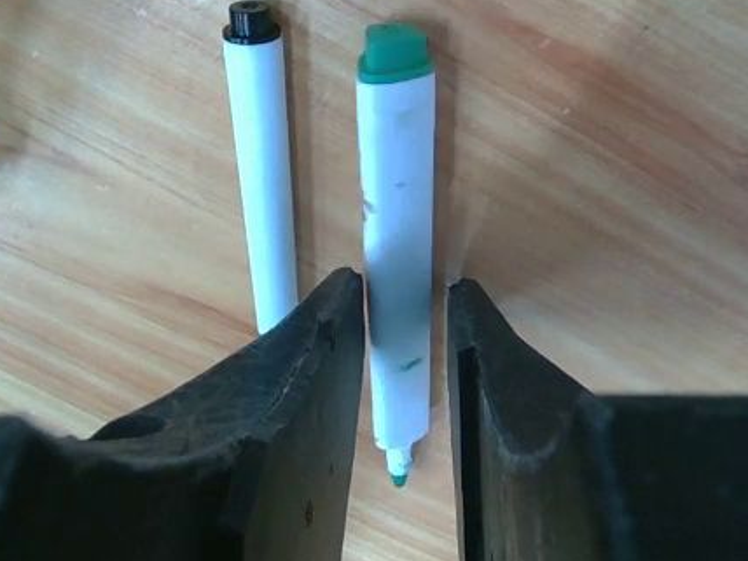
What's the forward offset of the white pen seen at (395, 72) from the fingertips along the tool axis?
0.4 in.

